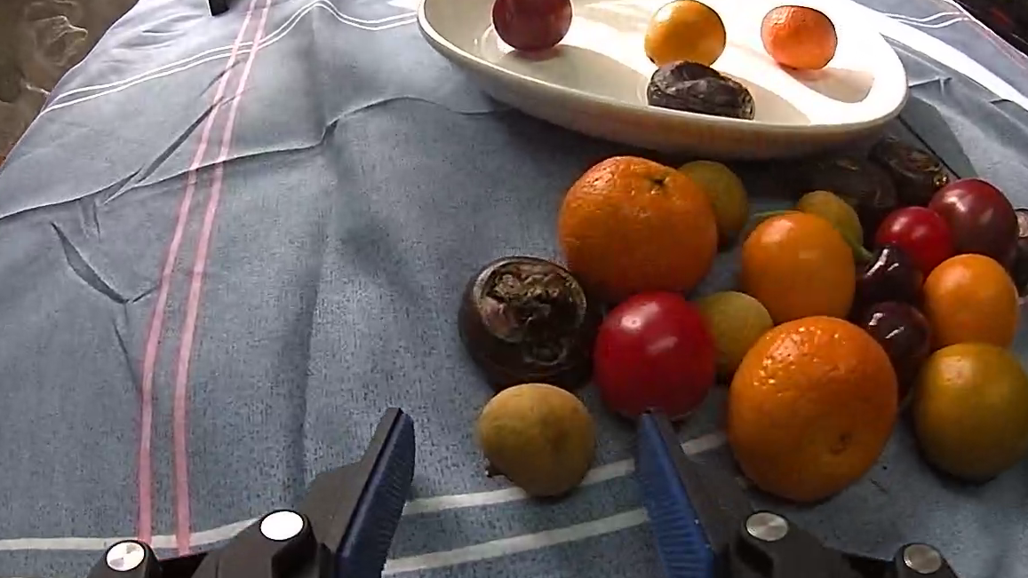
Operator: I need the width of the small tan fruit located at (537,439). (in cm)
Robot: 2.7 cm
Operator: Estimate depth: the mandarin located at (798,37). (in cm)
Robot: 23.5 cm
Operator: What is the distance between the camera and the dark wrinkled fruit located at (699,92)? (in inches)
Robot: 7.3 in
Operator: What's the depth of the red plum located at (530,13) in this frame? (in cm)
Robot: 23.7 cm
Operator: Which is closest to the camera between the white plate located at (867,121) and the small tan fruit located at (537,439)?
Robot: The small tan fruit
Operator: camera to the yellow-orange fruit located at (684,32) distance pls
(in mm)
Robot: 223 mm
